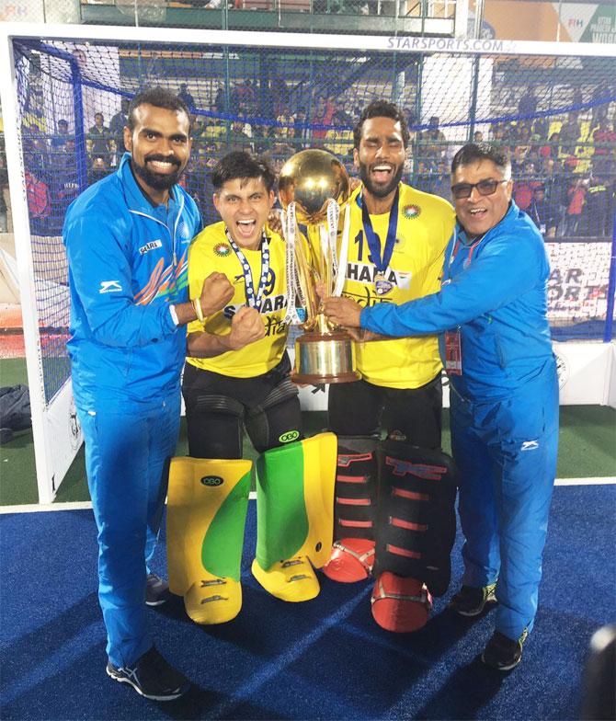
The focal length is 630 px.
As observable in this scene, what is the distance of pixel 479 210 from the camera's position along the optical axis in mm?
2273

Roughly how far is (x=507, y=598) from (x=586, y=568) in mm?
885

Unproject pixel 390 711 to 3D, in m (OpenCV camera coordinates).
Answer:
(0.28, 1.20, 2.17)

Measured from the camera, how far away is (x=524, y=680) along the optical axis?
7.58 ft

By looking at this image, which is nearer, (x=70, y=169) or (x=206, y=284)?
(x=206, y=284)

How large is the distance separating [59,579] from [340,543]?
1325mm

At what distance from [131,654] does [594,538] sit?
7.70 feet

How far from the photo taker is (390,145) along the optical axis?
97.7 inches

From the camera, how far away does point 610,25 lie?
1505 cm

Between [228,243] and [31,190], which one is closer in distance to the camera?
[228,243]

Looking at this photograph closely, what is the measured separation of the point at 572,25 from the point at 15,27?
54.9ft

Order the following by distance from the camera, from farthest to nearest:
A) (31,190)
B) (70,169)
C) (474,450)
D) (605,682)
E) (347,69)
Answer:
(347,69) > (70,169) > (31,190) > (474,450) > (605,682)

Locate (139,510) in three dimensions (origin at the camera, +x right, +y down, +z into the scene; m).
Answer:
(-0.59, 0.53, 2.22)

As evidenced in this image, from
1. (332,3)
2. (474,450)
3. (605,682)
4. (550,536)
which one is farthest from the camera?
(332,3)

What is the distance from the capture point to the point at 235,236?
2.49 metres

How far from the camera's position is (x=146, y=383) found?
2250 mm

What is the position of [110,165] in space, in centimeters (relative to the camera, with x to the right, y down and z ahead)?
(-248, -246, 797)

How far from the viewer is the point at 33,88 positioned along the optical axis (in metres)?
4.00

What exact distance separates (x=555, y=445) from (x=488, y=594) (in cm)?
81

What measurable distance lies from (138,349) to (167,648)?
1216 mm

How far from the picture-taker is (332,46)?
3.18 meters

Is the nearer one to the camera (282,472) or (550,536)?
(282,472)

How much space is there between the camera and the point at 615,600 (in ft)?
9.11
